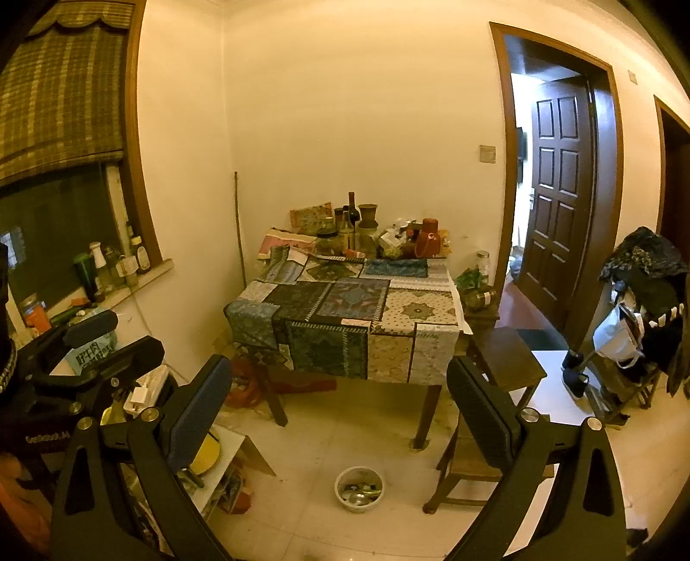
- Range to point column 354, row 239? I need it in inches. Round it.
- 45 inches.
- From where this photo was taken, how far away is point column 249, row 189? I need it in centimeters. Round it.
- 144 centimeters.
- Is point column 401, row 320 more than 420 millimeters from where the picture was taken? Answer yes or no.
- Yes.
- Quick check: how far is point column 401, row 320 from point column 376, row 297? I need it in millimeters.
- 151 millimeters.
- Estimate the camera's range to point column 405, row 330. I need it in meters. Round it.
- 0.69 meters.
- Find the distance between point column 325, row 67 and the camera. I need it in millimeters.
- 1013 millimeters.
